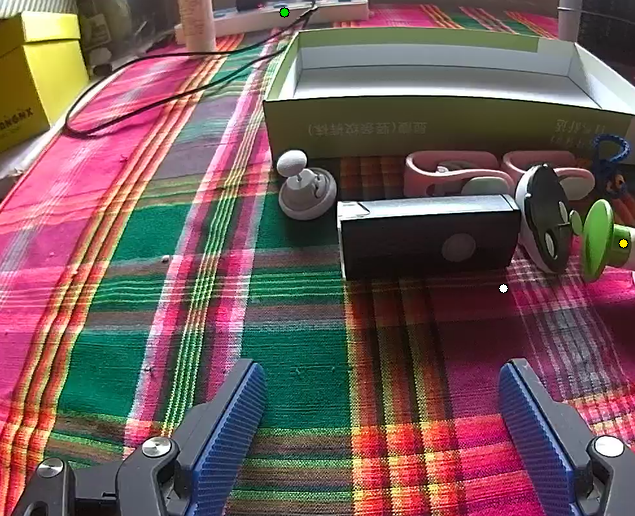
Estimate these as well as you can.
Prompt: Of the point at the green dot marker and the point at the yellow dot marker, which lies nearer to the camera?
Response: Going with the point at the yellow dot marker.

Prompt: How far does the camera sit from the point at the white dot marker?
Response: Looks like 0.138 m.

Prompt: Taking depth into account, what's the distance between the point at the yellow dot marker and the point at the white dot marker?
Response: I get 0.050 m.

